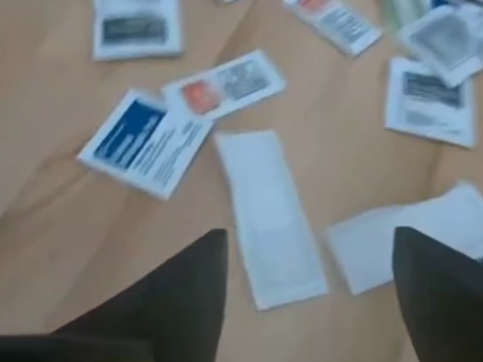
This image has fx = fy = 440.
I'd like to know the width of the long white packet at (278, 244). 33 millimetres.
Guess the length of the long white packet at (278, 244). 88 millimetres.
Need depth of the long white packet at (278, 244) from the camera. 202 millimetres.
